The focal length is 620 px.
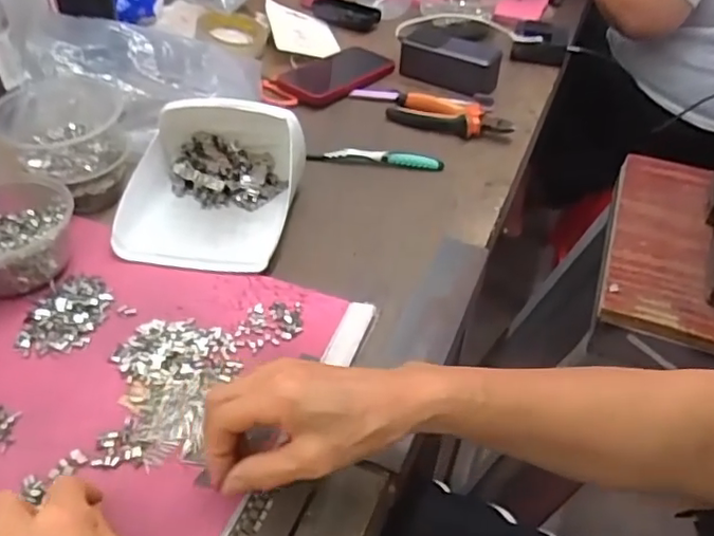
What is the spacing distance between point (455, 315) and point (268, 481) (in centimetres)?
22.2

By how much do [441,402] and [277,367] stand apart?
0.098m

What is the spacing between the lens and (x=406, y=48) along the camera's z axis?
83.5 cm

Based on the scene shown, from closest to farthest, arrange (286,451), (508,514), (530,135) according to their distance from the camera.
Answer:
(286,451), (508,514), (530,135)

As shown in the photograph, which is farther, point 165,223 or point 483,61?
point 483,61

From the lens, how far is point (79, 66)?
65.1cm

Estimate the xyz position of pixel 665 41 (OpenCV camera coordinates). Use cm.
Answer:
(50.6, -37.1, 101.2)

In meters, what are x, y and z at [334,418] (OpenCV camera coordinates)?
(-0.012, 0.084, 0.349)

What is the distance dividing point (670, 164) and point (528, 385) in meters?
0.516

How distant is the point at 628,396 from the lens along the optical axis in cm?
37.9

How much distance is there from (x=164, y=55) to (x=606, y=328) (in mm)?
570

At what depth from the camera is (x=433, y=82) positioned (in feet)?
2.726

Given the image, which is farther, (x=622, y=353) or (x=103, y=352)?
(x=622, y=353)

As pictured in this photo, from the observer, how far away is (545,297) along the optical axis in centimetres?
96.6

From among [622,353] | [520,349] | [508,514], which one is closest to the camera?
[508,514]

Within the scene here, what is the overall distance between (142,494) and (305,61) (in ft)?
2.051

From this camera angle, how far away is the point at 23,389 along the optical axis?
0.450 meters

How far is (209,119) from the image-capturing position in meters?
0.641

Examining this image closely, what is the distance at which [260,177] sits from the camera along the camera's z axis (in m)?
0.633

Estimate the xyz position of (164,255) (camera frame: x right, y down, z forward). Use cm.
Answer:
(-17.2, -1.1, 55.7)

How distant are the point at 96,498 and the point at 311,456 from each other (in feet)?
0.451

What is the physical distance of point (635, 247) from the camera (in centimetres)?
65.2

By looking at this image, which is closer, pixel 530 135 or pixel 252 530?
pixel 252 530
